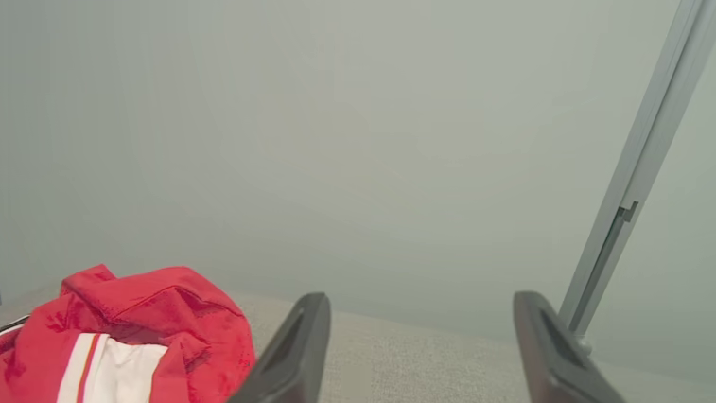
(1) How far away from the viewer does pixel x=167, y=187 sit?
(1) 297.7 centimetres (2) 148.4 centimetres (3) 74.0 centimetres
Solution: 3
(2) Find how much deeper pixel x=200, y=247 is than pixel x=523, y=133 in this image.
(1) 21.7 centimetres (2) 10.7 centimetres
Solution: 2
(3) Work out whether pixel x=304, y=263 or pixel x=560, y=115 is the more distant one.
(1) pixel x=304, y=263 (2) pixel x=560, y=115
Solution: 1
(4) How far back from the lens is pixel x=419, y=291?
(1) 104.1 centimetres (2) 74.3 centimetres
Solution: 2
(5) how far pixel x=419, y=291 from pixel x=379, y=224
(1) 13.1 centimetres (2) 4.9 centimetres (3) 8.0 centimetres
Solution: 1
(6) Estimate how far from the lens pixel x=379, y=224 is.
(1) 106.6 centimetres (2) 48.3 centimetres (3) 71.8 centimetres (4) 158.2 centimetres
Solution: 3
(7) How far does pixel x=200, y=247 sit from pixel x=167, y=187?
(1) 4.8 centimetres (2) 10.1 centimetres (3) 2.2 centimetres (4) 1.1 centimetres
Solution: 2
